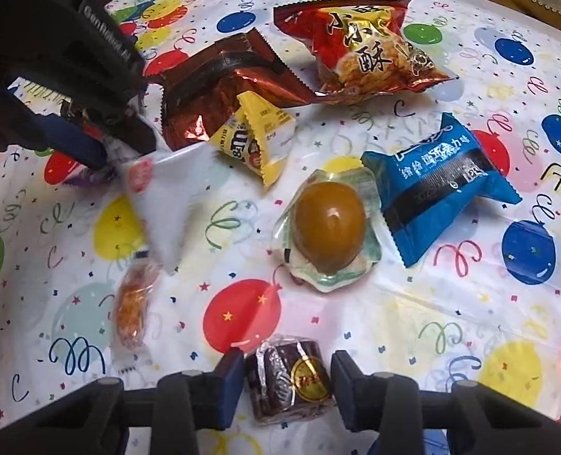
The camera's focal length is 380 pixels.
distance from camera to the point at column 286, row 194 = 224 millimetres
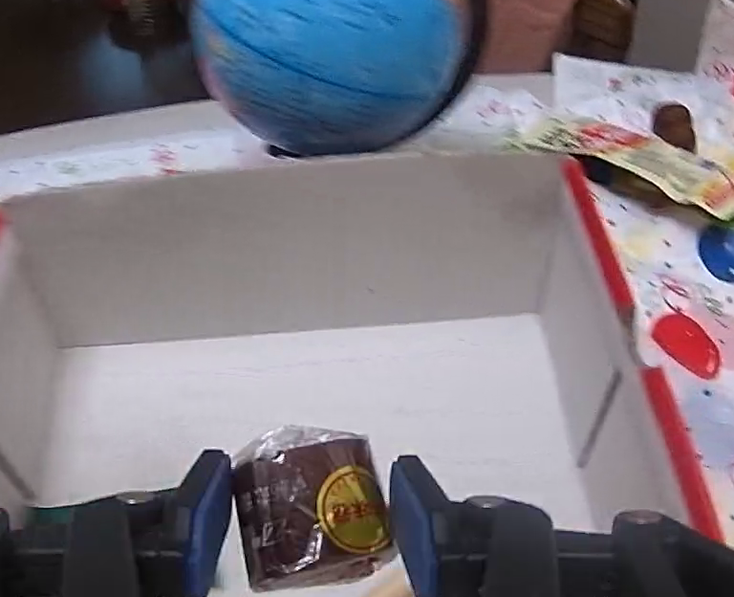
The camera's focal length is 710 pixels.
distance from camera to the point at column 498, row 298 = 382 millimetres
